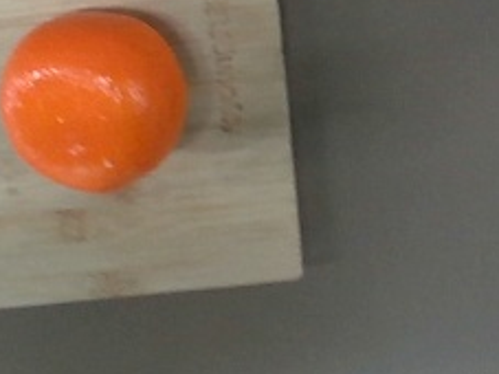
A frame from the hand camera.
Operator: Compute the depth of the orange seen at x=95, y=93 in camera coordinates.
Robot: Roughly 0.321 m.
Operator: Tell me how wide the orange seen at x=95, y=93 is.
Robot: Roughly 0.072 m.
